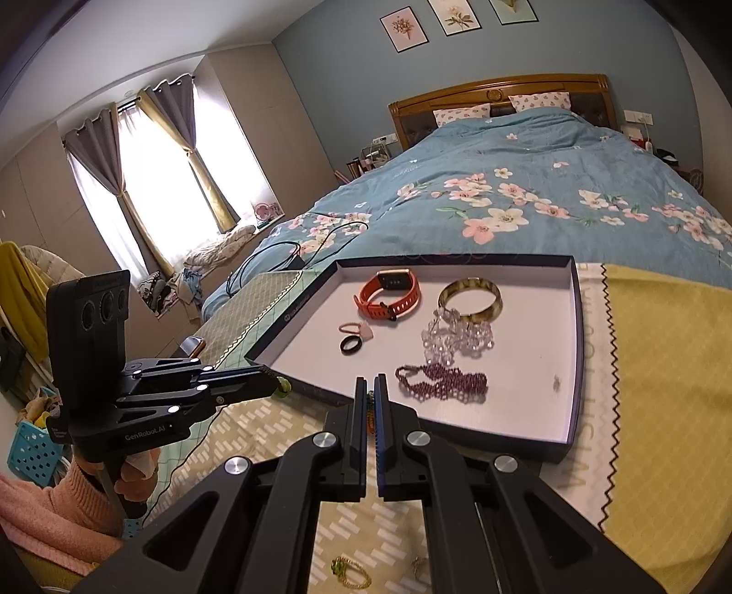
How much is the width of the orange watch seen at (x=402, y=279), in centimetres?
roughly 6.9 cm

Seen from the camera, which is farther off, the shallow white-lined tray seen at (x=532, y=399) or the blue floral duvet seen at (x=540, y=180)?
That's the blue floral duvet.

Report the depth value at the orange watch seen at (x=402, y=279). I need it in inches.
Looks like 12.1 in.

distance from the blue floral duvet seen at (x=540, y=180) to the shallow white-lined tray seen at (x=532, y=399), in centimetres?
Around 78.2 cm.

